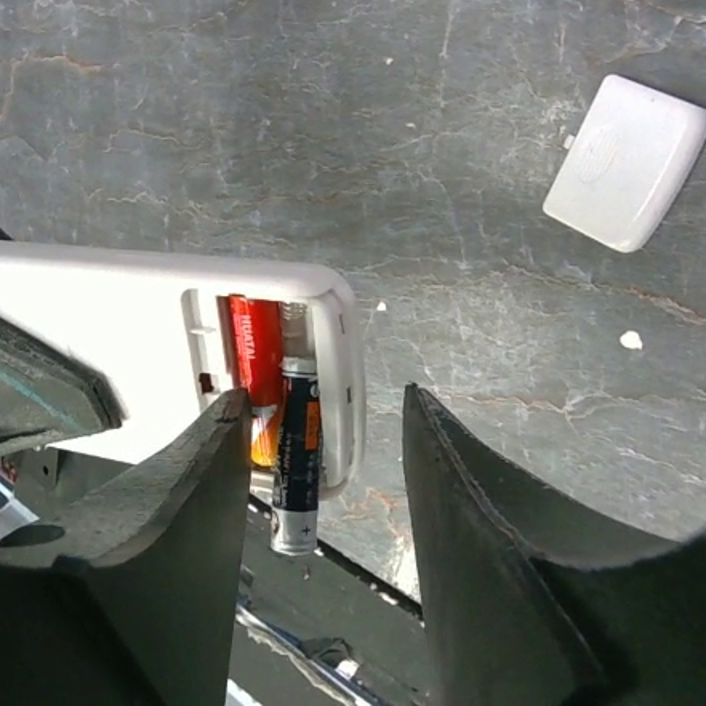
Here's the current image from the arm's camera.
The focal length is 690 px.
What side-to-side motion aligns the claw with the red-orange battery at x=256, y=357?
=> 0.6 inches left
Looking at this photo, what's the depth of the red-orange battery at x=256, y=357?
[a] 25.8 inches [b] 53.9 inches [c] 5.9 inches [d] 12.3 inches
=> [c]
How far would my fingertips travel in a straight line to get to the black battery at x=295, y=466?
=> 0.6 inches
